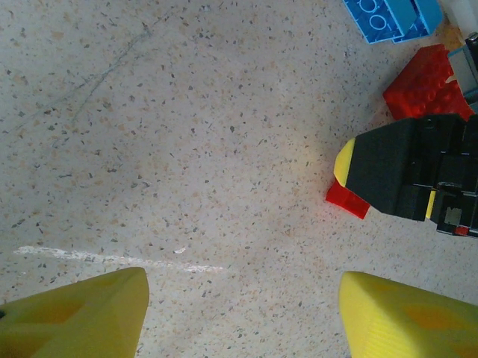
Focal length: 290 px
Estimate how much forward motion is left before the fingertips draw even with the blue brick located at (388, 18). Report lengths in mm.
177

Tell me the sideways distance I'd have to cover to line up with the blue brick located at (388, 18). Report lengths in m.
right by 0.106

